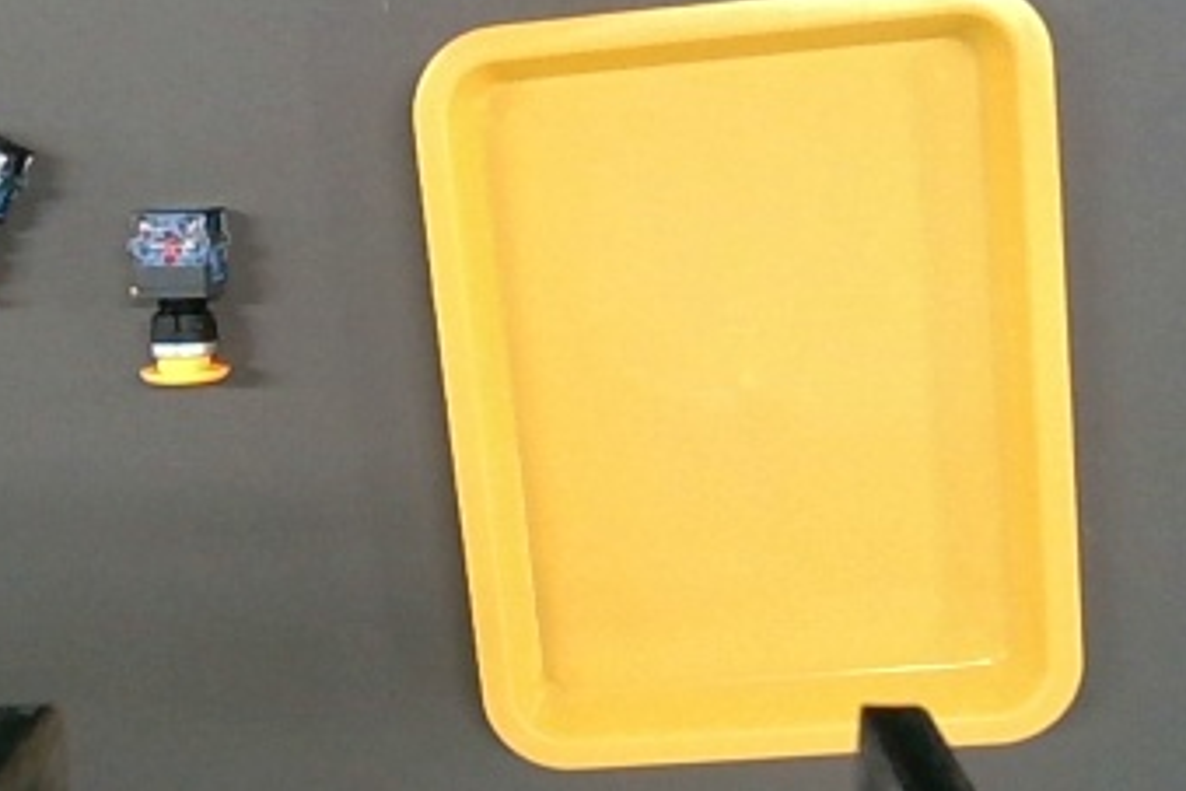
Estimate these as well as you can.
Operator: Compared to 20 cm, is the tray wider?
Robot: Yes.
Operator: camera to the tray distance pls
I need it in centimeters. Number only.
Robot: 60.0
